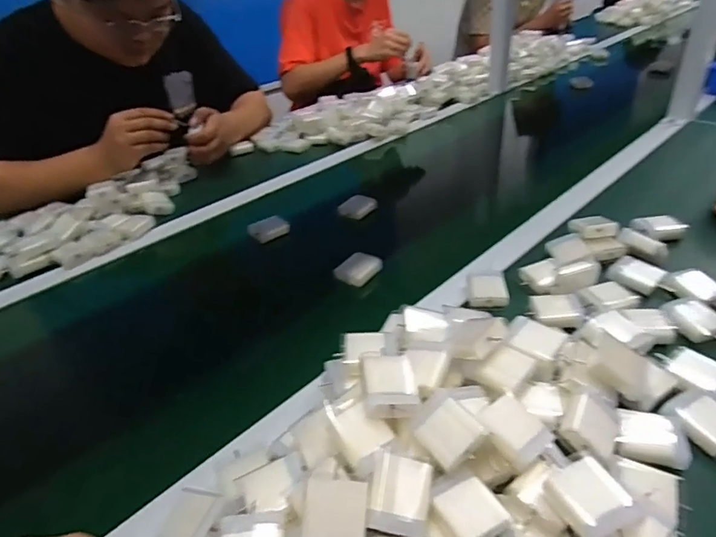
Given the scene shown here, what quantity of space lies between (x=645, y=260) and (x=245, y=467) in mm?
504

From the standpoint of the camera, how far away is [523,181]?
109.49 inches

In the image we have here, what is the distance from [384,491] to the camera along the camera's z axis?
31.6 cm

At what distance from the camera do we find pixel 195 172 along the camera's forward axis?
93.5cm

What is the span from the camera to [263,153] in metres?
1.012

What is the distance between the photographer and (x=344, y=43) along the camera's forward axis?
61.18 inches

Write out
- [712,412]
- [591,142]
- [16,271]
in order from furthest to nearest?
[591,142] > [16,271] > [712,412]

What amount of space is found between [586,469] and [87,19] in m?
0.970

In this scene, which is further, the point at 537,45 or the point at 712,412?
the point at 537,45

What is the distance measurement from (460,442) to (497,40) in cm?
113.0

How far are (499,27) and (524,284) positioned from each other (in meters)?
0.875

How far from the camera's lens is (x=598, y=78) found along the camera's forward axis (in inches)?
97.04

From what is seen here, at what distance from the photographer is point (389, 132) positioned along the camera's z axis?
103.5 centimetres

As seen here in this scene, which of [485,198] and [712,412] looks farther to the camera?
[485,198]

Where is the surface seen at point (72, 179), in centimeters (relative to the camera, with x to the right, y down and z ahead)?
(-54.7, -17.0, 92.0)

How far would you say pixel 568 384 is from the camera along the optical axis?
41.3 cm

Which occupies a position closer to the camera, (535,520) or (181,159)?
(535,520)

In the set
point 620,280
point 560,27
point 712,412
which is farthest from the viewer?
point 560,27

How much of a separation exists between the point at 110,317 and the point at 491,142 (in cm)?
112.3

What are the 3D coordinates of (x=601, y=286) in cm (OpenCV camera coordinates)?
(26.9, 2.0, 53.2)

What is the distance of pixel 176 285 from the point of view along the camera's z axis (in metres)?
0.722

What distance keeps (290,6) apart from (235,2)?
0.162 m

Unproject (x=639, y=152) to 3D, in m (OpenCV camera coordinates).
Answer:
(0.506, -0.208, 0.864)
